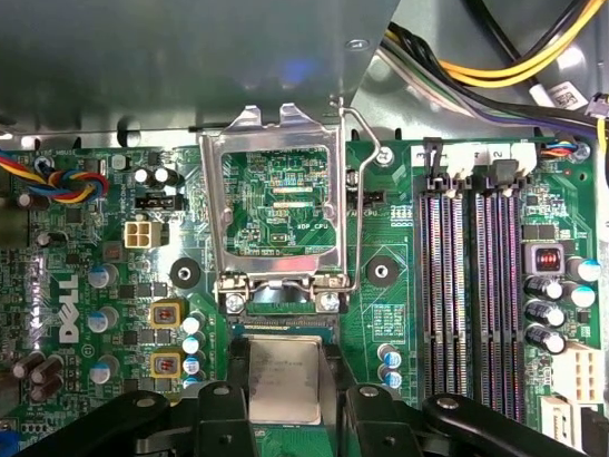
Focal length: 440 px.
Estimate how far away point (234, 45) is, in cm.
10.2
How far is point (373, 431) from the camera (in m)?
0.090
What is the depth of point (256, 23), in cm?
9.1
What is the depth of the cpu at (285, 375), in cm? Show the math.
True size ≈ 3.2 cm
Endpoints: (285, 336), (285, 424)
Size in the image = 424 - 336 = 88 px
Depth = focal length * true size / size in the image = 440 * 3.2 / 88 = 16.0 cm
